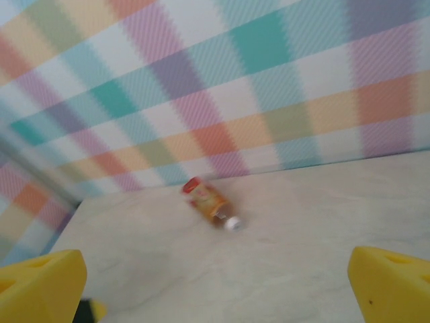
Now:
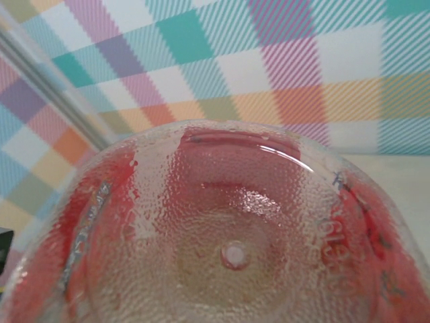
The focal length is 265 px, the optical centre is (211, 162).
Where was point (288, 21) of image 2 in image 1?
[186, 80]
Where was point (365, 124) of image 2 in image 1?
[266, 147]
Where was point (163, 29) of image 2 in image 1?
[97, 94]
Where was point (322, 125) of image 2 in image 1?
[236, 152]
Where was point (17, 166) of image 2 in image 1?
out of view
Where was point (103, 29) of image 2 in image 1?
[48, 98]
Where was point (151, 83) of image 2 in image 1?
[95, 135]
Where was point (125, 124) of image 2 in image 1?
[80, 173]
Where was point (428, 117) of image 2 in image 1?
[306, 136]
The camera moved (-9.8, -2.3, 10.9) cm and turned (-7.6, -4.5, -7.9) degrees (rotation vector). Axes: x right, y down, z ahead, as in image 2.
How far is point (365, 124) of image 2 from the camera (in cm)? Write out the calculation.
Same point in image 1: (266, 147)
Lens distortion: small
Without the rotation = (266, 147) rotated by (7.6, 4.5, 7.9) degrees = (293, 120)
Disparity in x = 293 - 365 = -72 px
Pixels from centre = 293 - 211 = 82 px
Depth = (focal length * move right - pixels from centre * move ahead) / disparity = (265 * (-9.8) - 82 * 10.9) / (-72) = (-2597 - 893.8) / (-72) = -3490.8 / (-72) = 48.5 cm
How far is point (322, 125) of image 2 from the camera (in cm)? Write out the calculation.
Same point in image 1: (236, 152)
Lens distortion: small
Without the rotation = (236, 152) rotated by (7.6, 4.5, 7.9) degrees = (261, 121)
Disparity in x = 261 - 322 = -61 px
Pixels from centre = 261 - 211 = 50 px
Depth = (focal length * move right - pixels from centre * move ahead) / disparity = (265 * (-9.8) - 50 * 10.9) / (-61) = (-2597 - 545) / (-61) = -3142 / (-61) = 51.5 cm
